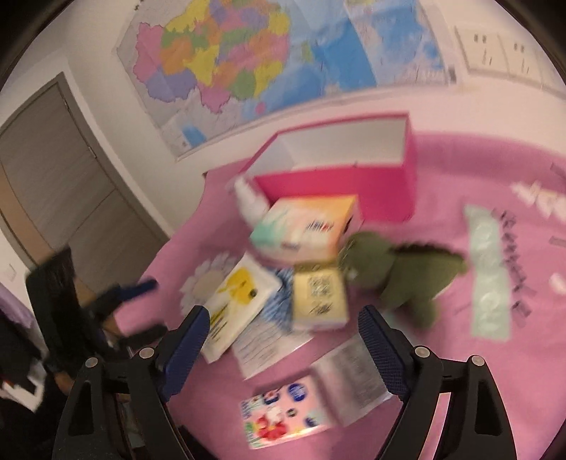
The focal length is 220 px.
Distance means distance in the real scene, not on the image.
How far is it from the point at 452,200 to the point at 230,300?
332 mm

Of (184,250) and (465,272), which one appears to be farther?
(184,250)

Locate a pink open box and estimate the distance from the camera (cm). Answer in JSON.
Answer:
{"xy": [340, 184], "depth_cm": 26.0}

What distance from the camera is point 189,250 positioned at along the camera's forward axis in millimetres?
458

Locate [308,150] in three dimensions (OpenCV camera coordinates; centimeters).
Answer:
(5.1, -21.3, 43.6)

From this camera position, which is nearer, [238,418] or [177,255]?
[238,418]

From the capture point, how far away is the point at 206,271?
376 millimetres

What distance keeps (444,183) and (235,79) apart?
1.594 feet

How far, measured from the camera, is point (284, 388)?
160 mm

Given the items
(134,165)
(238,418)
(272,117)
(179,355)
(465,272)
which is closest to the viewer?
(179,355)

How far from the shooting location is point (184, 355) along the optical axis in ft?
0.25

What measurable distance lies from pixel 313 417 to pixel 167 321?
0.984 ft

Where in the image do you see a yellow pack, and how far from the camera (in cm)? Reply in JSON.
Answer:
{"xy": [318, 297], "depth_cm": 21.0}

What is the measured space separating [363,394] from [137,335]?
0.649ft

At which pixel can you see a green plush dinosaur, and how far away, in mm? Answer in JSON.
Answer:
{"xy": [400, 272], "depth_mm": 170}

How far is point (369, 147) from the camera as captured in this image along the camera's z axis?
359 millimetres

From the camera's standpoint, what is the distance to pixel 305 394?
0.15 metres

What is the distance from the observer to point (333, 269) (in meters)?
0.23

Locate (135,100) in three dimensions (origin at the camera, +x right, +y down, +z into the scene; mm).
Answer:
(-597, -594, 564)

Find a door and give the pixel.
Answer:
(64, 177)

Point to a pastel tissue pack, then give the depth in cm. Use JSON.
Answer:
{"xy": [304, 226], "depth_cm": 25.3}

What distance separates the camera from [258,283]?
0.809 ft
